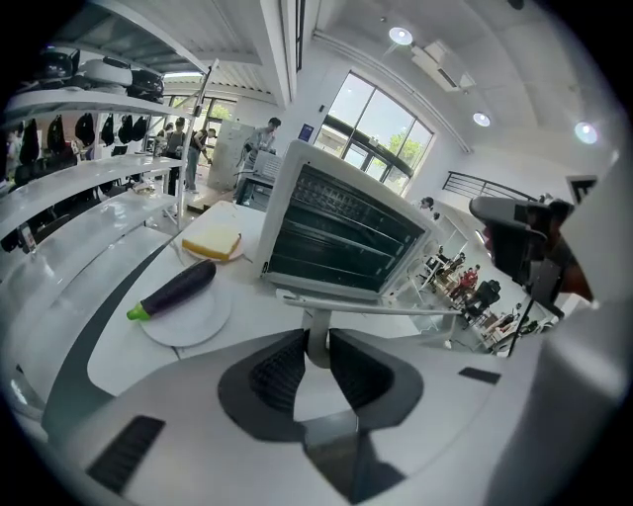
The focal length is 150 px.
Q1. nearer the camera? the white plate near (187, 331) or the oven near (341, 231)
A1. the white plate

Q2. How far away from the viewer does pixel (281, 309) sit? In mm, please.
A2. 270 millimeters

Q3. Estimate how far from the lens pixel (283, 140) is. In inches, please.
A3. 138.2 inches

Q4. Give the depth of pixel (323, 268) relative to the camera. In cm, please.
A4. 34.2 centimeters

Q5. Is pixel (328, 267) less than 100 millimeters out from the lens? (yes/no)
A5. no

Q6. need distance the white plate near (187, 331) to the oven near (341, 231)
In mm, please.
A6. 314 millimeters

